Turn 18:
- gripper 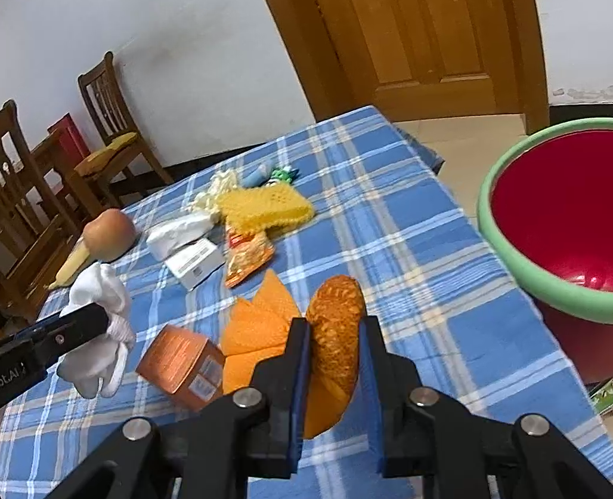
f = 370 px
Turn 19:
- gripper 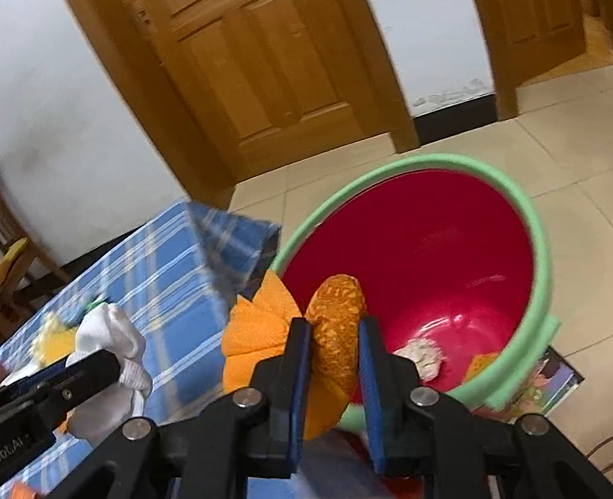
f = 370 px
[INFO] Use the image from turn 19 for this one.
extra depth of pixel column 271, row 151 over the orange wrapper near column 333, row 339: 152.6 centimeters
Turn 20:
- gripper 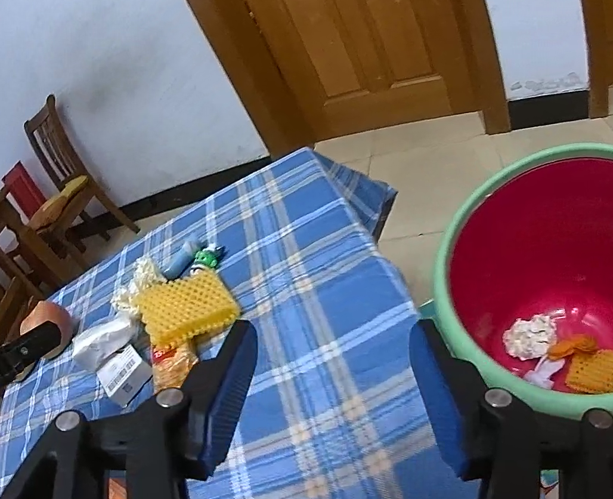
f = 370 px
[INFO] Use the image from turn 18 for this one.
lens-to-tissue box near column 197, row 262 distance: 33.8 centimeters
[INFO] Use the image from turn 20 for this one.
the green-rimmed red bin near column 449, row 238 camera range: 29.0 centimeters
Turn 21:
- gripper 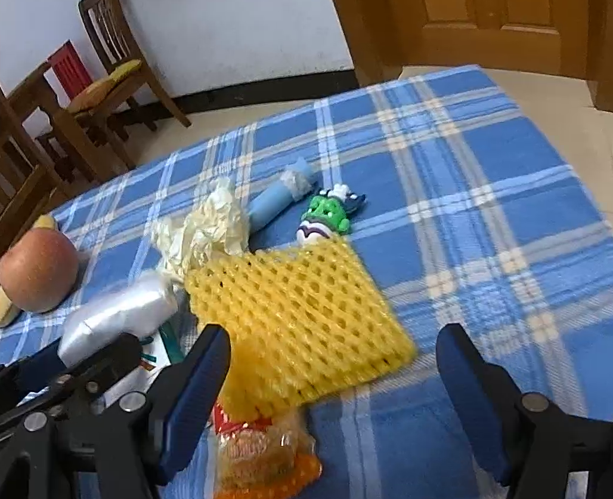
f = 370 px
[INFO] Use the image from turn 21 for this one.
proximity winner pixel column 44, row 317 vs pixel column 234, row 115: Pixel column 44, row 317
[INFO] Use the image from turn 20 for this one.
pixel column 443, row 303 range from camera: 25.0 centimeters
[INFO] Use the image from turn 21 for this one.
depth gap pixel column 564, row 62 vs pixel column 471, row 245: 80.3 centimeters
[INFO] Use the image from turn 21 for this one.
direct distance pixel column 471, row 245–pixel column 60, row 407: 19.5 centimeters
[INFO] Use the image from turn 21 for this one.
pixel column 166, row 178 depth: 31.4 centimeters
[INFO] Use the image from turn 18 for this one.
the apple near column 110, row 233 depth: 42.9 centimeters
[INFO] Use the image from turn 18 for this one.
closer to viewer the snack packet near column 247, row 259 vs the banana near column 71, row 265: The snack packet
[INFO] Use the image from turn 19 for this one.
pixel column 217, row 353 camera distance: 26.8 centimeters
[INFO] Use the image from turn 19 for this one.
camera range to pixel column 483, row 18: 97.6 centimeters
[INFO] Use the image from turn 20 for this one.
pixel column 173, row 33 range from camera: 118.2 centimeters
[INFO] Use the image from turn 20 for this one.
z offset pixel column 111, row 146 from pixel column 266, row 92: 28.9 centimeters
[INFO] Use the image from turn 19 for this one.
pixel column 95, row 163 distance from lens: 143.8 centimeters
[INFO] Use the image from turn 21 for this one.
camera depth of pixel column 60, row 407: 10.5 centimeters
